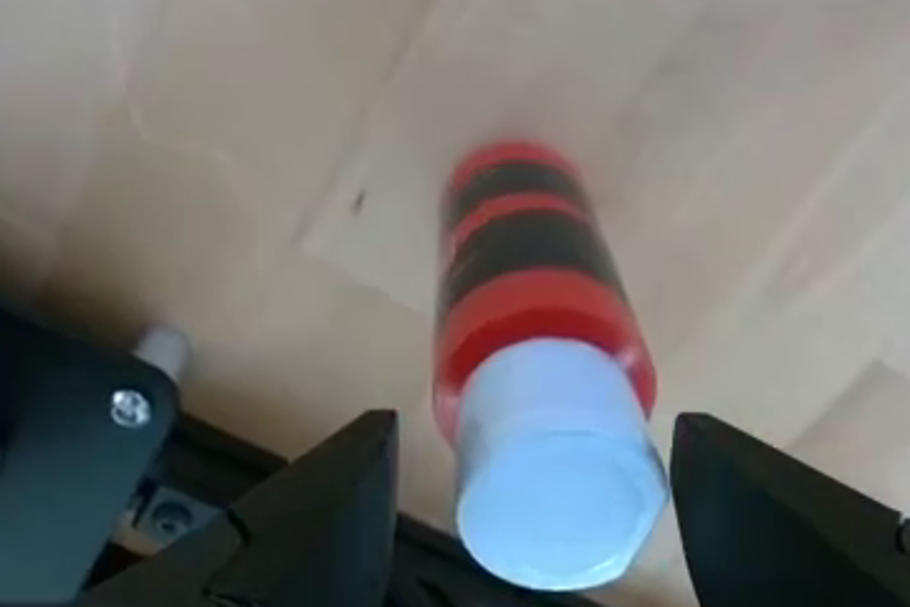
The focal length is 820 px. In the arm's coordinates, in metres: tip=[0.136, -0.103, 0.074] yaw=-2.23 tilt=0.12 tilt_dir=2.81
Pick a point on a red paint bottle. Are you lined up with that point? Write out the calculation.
Red paint bottle: at (532, 284)
Where the gripper would land: (533, 446)
Error right in the picture ≈ 0.001 m
Error up in the picture ≈ 0.015 m
Picture right, in the arm's axes = (cos(yaw), sin(yaw)) = (cos(-2.23), sin(-2.23)) = (-0.612, -0.790)
Picture up, in the arm's axes = (-sin(yaw), cos(yaw)) = (0.790, -0.612)
Move = error right × picture right + error up × picture up = 0.001 × (-0.612, -0.790) + 0.015 × (0.790, -0.612) = (0.011, -0.010) m
New position = tip + move = (0.136, -0.103) + (0.011, -0.010) = (0.147, -0.113) m
Distance to move = √(0.011² + (-0.010)²) = 0.015 m
Lined up (within 0.02 m)? 0.015 < 0.02, so yes
